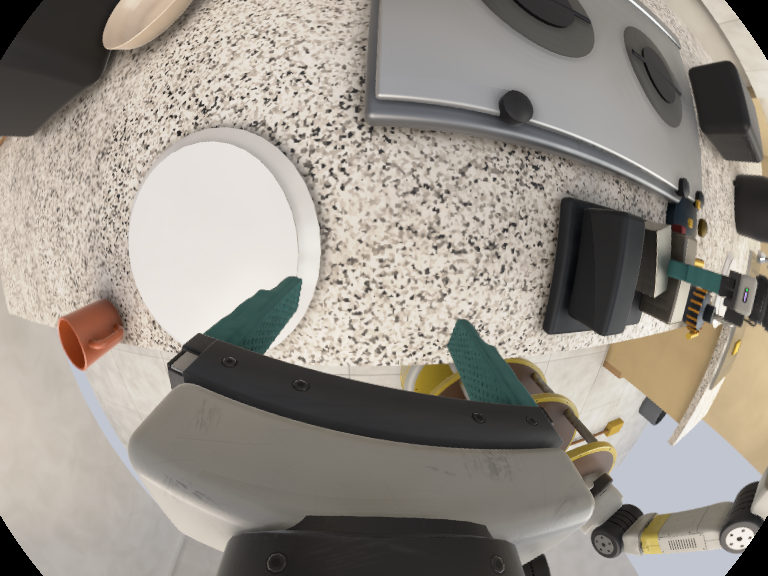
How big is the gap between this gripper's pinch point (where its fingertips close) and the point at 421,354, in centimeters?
15.5

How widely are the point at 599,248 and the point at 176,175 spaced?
0.472 metres

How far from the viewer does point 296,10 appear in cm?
18.5

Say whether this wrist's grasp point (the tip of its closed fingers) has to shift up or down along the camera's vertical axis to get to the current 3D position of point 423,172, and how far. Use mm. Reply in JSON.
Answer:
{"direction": "up", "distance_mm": 138}

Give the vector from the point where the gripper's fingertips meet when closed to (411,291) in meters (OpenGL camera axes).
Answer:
(0.034, 0.015, -0.109)

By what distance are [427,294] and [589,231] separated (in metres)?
0.210

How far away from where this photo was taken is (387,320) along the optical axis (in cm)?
30.2

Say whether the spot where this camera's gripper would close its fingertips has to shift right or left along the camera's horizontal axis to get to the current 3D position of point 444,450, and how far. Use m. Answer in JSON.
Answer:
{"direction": "right", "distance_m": 0.018}

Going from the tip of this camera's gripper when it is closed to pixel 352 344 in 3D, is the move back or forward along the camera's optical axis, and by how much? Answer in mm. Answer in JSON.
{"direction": "forward", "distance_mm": 123}

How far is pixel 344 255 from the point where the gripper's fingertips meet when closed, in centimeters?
11.3

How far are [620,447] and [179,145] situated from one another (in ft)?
13.964

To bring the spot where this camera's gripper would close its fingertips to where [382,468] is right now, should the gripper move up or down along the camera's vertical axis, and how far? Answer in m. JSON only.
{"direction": "down", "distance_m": 0.017}

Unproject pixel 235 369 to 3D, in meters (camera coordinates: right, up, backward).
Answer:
(-0.039, -0.021, -0.060)

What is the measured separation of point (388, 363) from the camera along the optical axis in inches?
12.53

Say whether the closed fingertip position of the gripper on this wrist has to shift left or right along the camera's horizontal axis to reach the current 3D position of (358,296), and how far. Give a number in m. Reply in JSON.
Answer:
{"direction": "left", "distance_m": 0.023}

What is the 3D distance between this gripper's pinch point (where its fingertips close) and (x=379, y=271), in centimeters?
10.7

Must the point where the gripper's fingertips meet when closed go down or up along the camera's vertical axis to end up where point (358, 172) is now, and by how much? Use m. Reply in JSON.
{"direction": "up", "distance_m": 0.135}

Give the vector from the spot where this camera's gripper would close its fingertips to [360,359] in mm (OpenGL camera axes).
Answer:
(-24, -67, -129)

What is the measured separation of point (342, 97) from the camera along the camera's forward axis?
0.752 feet

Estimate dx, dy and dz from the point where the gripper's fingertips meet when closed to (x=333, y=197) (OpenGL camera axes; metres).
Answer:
(-0.047, 0.110, -0.075)
